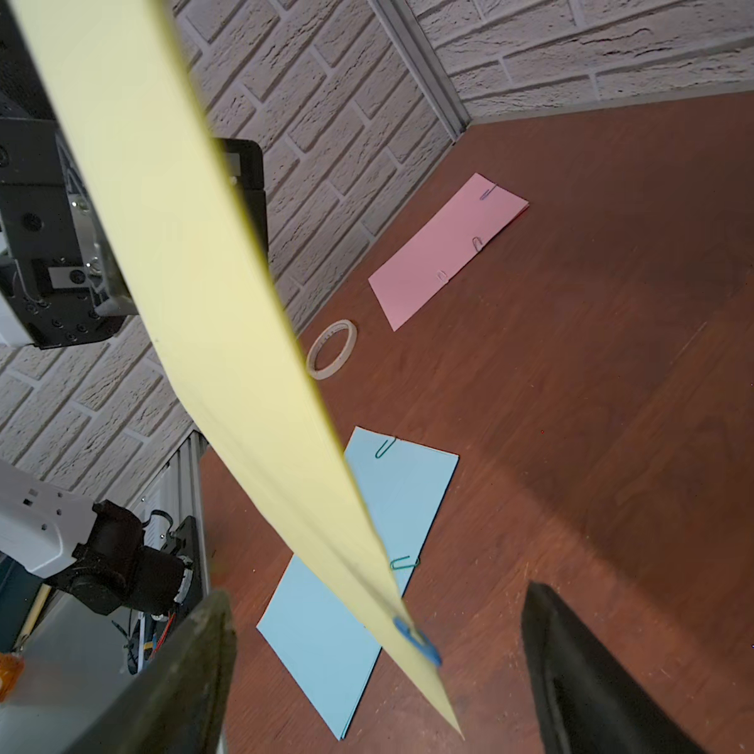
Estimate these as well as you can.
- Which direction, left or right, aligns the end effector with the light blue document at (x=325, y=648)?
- Left.
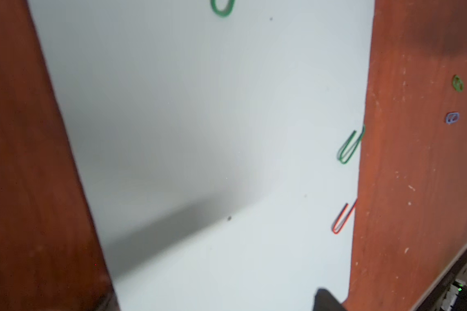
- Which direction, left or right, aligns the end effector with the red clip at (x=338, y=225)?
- Right.
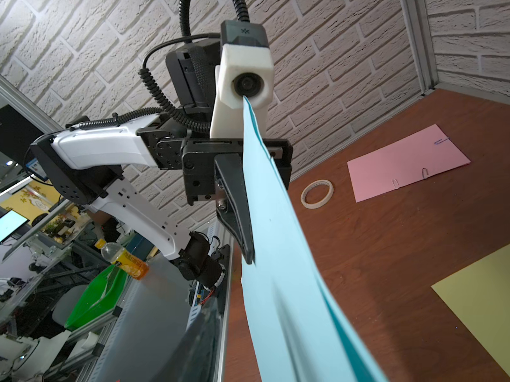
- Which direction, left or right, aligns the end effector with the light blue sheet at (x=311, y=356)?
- Right.
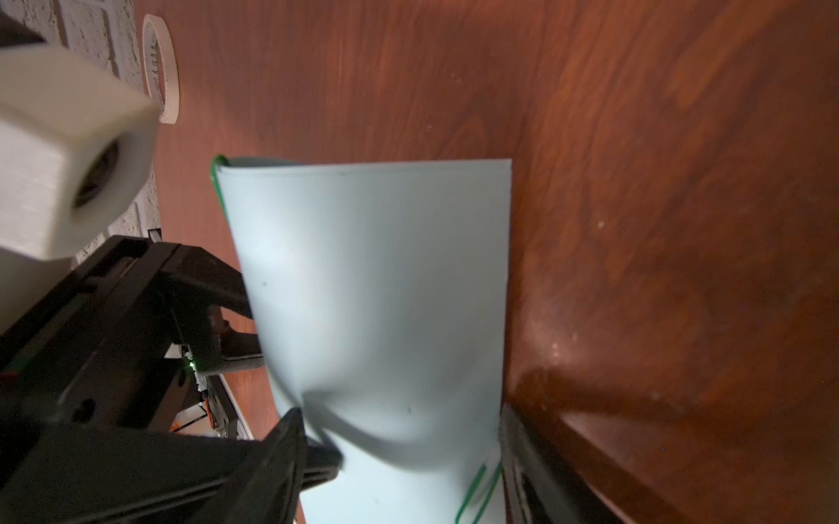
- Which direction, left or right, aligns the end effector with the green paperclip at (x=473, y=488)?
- Right.
